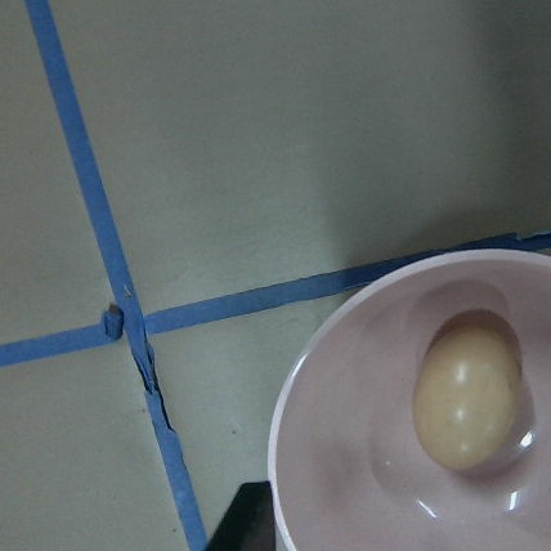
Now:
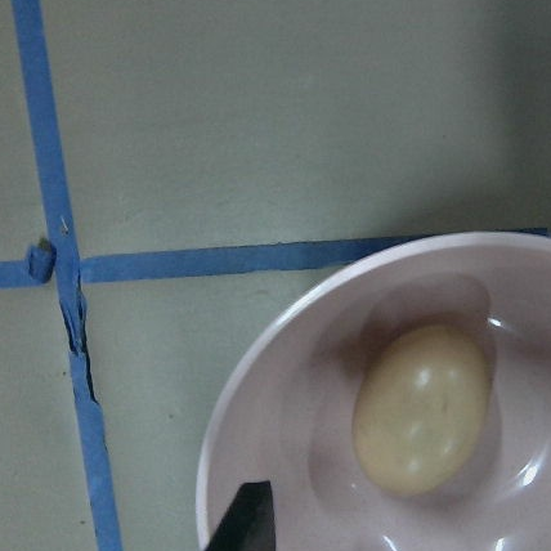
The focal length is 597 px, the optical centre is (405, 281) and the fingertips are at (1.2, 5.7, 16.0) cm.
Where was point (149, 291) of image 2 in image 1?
[203, 333]
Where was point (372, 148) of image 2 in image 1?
[363, 191]
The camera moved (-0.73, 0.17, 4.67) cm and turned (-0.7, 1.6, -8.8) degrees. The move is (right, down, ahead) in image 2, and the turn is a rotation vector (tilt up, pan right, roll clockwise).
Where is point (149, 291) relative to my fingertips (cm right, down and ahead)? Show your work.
Same point in image 1: (203, 333)
Lens distortion: small
Corrected for the turn = (203, 333) rotated by (0.7, -1.6, 8.8) degrees = (179, 293)
Shift in x = 179 − 149 = 30 px
Pixels from centre = 179 − 405 = -226 px
Depth = (focal length × move right − pixels from centre × move ahead) / shift = (597 × (-0.73) − (-226) × 4.67) / 30 = (-435.81 − (-1055.42)) / 30 = 619.61 / 30 = 20.7 cm
Right of the camera = (x − centre x) × depth / focal length = (149 − 405) × 20.7 / 597 = -8.9 cm
Down from the camera = (y − centre y) × depth / focal length = (291 − 281) × 20.7 / 597 = 0.3 cm
Offset = (right, down, depth) − fingertips = (-8.9, 0.3, 20.7) − (1.2, 5.7, 16.0) = (-10.1, -5.4, 4.7) cm
Between the fingers? no
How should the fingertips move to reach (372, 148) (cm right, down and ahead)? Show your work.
Same point in image 1: (363, 191)
Lens distortion: small
Corrected for the turn = (363, 191) rotated by (0.7, -1.6, 8.8) degrees = (361, 177)
Shift in y = 177 − 148 = 29 px
Pixels from centre = 177 − 281 = -104 px
Depth = (focal length × move down − pixels from centre × move ahead) / shift = (597 × 0.17 − (-104) × 4.67) / 29 = (101.49 − (-485.68)) / 29 = 587.17 / 29 = 20.2 cm
Right of the camera = (x − centre x) × depth / focal length = (372 − 405) × 20.2 / 597 = -1.1 cm
Down from the camera = (y − centre y) × depth / focal length = (148 − 281) × 20.2 / 597 = -4.5 cm
Offset = (right, down, depth) − fingertips = (-1.1, -4.5, 20.2) − (1.2, 5.7, 16.0) = (-2.3, -10.2, 4.2) cm
Between the fingers? no
